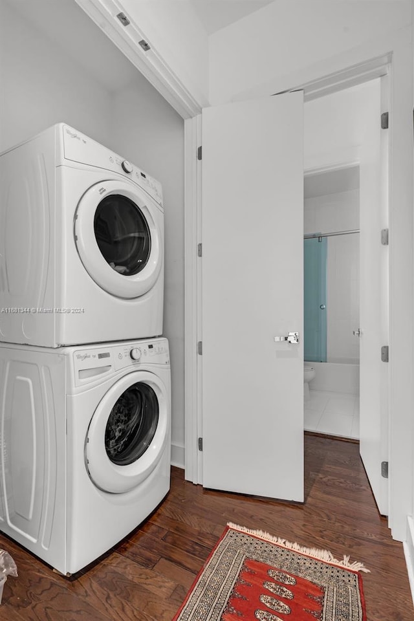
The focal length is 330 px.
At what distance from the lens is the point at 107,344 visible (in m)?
1.40

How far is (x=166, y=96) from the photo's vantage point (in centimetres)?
180

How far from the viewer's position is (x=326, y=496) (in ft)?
5.79

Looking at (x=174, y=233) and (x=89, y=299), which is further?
(x=174, y=233)

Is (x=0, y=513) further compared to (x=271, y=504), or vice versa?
(x=271, y=504)

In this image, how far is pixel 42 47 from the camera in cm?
194

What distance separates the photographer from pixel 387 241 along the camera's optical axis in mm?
1565

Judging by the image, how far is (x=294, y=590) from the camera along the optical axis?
117 centimetres

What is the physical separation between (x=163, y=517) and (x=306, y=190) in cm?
323

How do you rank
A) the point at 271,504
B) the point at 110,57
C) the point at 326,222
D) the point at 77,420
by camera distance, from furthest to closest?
the point at 326,222 → the point at 110,57 → the point at 271,504 → the point at 77,420

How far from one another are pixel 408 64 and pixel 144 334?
1.72 meters

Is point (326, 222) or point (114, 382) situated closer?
point (114, 382)

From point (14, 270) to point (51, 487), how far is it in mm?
896

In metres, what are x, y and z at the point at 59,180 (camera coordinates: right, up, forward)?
(-0.56, 0.49, 1.23)

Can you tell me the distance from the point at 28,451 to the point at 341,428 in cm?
235

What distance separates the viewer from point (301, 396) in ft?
5.55

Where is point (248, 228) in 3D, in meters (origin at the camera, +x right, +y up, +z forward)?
(0.23, 0.45, 1.76)

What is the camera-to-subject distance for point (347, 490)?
71.9 inches

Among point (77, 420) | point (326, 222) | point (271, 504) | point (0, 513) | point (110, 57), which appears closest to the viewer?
point (77, 420)

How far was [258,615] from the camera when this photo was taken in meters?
1.07

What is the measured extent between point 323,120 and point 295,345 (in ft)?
6.78

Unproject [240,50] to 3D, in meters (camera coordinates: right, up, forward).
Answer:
(0.19, 1.51, 1.90)

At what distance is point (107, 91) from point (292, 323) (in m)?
2.17
